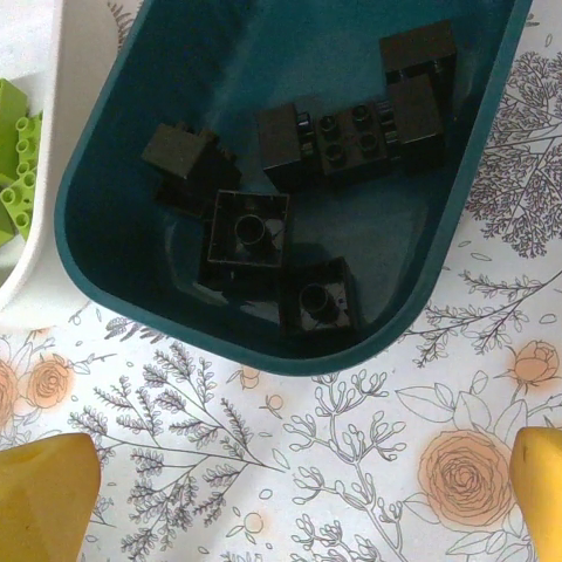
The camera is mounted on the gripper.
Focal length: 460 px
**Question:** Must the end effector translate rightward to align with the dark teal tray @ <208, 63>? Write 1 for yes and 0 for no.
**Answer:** 0

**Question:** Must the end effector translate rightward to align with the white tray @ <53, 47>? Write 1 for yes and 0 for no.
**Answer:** 0

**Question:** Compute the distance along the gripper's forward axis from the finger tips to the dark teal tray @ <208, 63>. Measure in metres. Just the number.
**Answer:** 0.21

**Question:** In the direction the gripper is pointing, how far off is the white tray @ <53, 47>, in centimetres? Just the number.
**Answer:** 18

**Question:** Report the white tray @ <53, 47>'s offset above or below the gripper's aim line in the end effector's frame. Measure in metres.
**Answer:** up: 0.08

